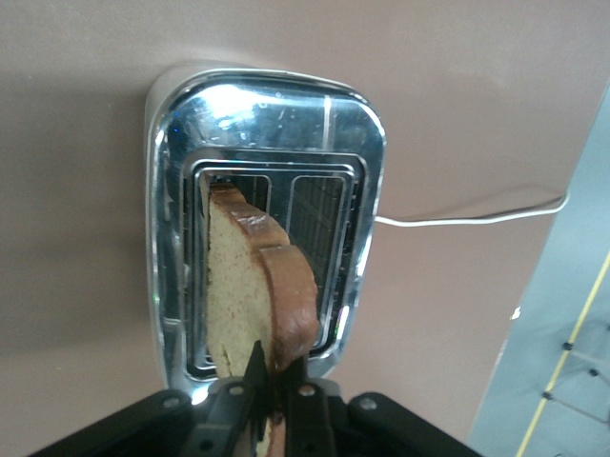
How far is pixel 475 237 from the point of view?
599 mm

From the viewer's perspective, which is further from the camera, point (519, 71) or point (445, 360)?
point (445, 360)

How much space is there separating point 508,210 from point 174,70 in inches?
21.22

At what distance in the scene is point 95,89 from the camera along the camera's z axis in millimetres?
323

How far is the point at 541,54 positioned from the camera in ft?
1.641

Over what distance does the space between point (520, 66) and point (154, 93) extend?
1.558 ft

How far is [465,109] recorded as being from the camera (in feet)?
1.605

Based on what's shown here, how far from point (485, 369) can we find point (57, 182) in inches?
32.69

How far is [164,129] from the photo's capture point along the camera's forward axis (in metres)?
0.194

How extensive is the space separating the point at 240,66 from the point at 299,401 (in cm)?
33.5

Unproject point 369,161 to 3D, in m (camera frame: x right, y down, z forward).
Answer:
(0.041, -0.046, 0.246)

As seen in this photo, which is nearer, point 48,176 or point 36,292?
point 48,176

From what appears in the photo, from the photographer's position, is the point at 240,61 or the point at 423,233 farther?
the point at 423,233

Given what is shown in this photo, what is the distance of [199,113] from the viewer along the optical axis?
0.646 ft

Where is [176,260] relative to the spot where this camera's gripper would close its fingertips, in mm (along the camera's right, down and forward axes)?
(-68, -41, 59)

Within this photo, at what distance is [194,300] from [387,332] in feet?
1.458

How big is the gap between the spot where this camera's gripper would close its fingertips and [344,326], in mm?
148

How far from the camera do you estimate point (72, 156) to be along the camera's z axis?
13.24 inches

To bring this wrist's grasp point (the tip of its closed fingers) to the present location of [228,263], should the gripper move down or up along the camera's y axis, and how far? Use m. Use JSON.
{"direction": "up", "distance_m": 0.043}

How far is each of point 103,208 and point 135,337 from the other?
0.165 m

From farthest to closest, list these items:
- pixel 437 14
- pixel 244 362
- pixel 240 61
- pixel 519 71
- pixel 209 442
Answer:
1. pixel 519 71
2. pixel 437 14
3. pixel 240 61
4. pixel 244 362
5. pixel 209 442

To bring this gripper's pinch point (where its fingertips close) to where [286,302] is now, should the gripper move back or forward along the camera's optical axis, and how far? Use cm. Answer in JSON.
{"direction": "back", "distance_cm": 3.0}

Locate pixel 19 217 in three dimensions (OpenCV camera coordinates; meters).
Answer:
(-0.268, -0.012, 0.339)

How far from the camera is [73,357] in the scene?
415mm

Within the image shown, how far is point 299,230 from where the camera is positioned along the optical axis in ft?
0.972

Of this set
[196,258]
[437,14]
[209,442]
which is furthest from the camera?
[437,14]

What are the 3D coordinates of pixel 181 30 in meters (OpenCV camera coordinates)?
(-0.114, -0.180, 0.330)
